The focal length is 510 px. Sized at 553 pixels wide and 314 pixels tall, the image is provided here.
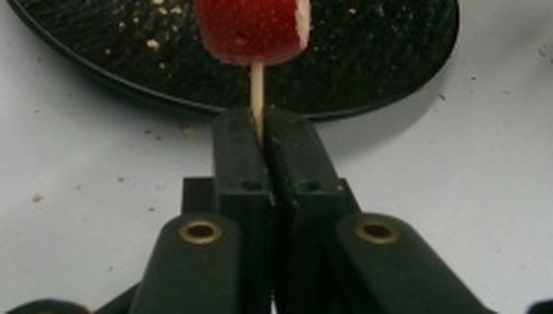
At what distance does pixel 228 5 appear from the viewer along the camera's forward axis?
80 mm

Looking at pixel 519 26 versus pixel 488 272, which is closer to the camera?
pixel 488 272

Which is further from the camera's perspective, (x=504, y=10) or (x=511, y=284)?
(x=504, y=10)

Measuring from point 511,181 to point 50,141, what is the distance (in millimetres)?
175

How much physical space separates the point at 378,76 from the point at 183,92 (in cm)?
7.8

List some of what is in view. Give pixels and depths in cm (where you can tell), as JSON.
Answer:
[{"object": "black plate", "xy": [364, 17], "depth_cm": 23.1}, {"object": "skewer", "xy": [254, 80]}]

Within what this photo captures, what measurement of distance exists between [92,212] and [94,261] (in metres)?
0.016

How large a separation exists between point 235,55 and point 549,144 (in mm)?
189

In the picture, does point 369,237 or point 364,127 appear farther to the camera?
point 364,127

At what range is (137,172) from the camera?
168 millimetres

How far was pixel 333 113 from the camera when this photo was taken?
177 mm

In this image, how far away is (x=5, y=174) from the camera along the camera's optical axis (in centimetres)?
15.4

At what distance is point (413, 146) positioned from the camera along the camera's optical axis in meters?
0.210

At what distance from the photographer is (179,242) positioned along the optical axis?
6.9 cm

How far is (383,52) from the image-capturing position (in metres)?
0.215

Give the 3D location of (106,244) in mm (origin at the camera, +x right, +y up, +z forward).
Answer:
(-52, -27, 151)

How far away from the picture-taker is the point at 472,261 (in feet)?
0.606

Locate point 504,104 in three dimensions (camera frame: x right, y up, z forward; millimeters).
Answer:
(100, 24, 241)
